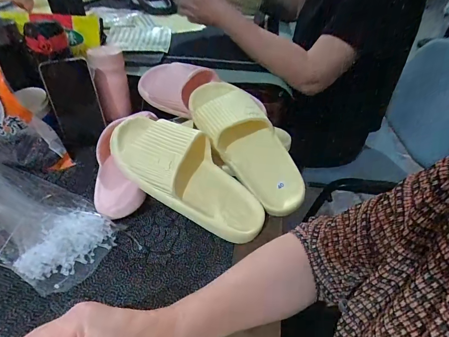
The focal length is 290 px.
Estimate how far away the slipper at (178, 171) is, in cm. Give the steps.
Edges: (115, 127), (265, 218)
Actual size parallel to the image plane ≈ 25.7 cm
Apparent size = √((265 − 115)² + (218 − 127)²) = 175 px
Distance from the camera = focal length × actual size / apparent size = 290 × 25.7 / 175 = 42.6 cm
